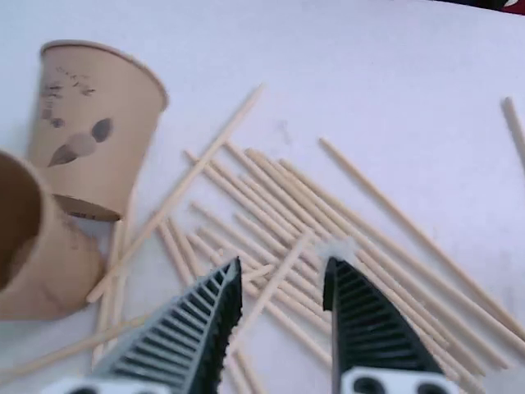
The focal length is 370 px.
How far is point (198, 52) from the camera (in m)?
0.252
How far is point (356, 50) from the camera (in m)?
0.262
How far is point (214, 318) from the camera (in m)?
0.104
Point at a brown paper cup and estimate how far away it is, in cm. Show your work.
Pixel: (102, 102)
Opposite edges: (87, 217), (107, 47)
Size in the image = √((107 - 87)² + (217 - 47)²) = 171 px
Real size ≈ 8.1 cm
Depth = focal length × real size / size in the image = 370 × 8.1 / 171 = 17.5 cm
